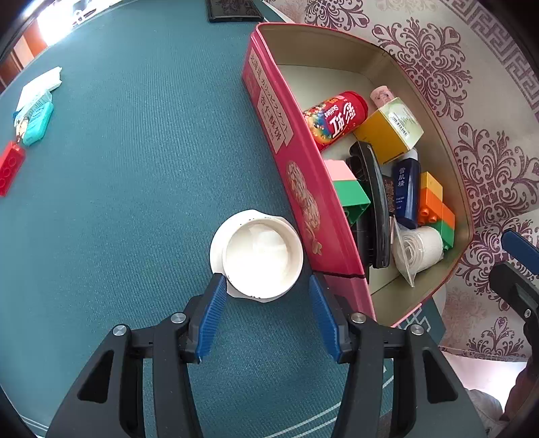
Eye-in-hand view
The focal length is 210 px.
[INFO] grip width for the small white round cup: 2.2 inches
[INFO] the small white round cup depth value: 4.7 inches
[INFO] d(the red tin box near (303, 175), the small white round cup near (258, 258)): 2.1 inches
